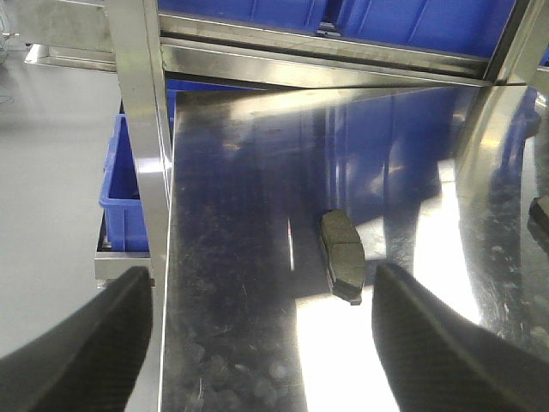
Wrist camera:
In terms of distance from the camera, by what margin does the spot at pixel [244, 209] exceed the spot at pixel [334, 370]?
13.1 centimeters
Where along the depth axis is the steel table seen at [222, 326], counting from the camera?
34.8 centimeters
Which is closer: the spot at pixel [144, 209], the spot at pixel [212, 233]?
the spot at pixel [212, 233]
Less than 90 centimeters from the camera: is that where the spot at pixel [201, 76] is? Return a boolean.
true
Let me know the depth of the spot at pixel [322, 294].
37.6 centimeters
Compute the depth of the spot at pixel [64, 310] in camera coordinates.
116.1 centimeters
